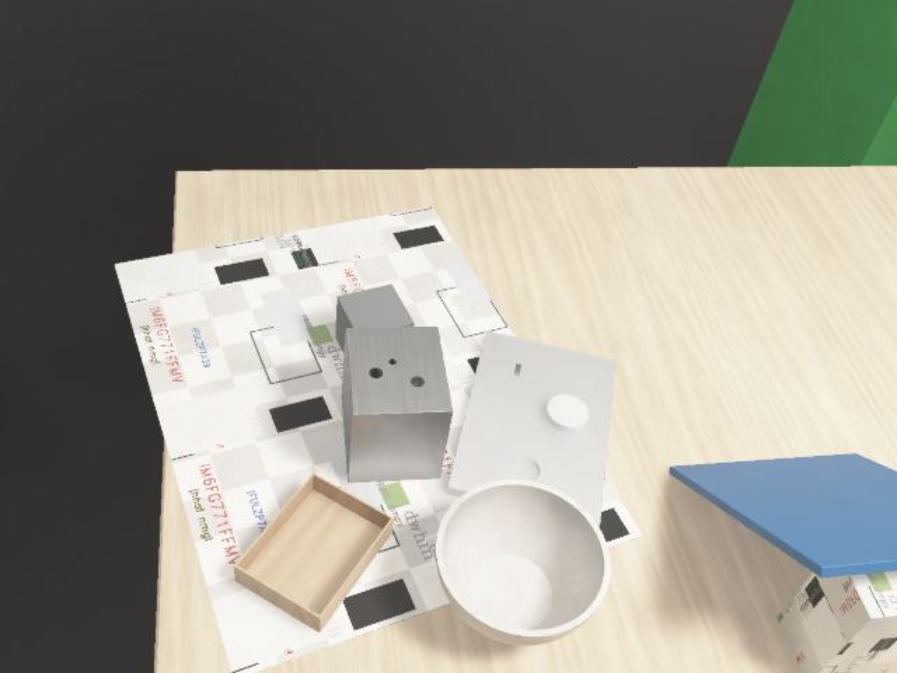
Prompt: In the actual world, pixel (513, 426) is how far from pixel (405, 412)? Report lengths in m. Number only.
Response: 0.122

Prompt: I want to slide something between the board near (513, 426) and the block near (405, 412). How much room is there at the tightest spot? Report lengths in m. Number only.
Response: 0.006

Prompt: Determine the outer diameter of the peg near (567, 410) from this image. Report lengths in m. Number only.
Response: 0.032

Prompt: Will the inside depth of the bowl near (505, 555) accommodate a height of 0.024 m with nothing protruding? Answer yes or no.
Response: yes

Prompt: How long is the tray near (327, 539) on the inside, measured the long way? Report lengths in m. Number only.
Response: 0.083

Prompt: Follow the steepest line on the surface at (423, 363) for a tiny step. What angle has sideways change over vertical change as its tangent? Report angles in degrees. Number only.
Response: 90

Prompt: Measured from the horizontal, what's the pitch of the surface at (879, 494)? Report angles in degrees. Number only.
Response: 38

